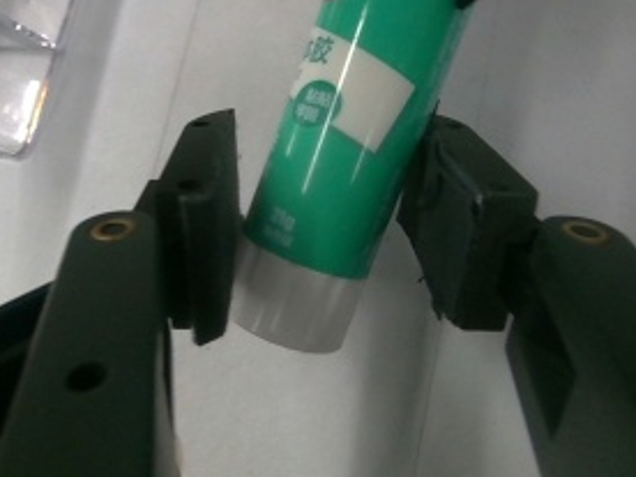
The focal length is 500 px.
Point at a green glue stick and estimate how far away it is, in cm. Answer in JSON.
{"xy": [390, 21], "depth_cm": 7.8}
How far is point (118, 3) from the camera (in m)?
0.18
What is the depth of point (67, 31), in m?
0.19
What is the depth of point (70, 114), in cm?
17.8
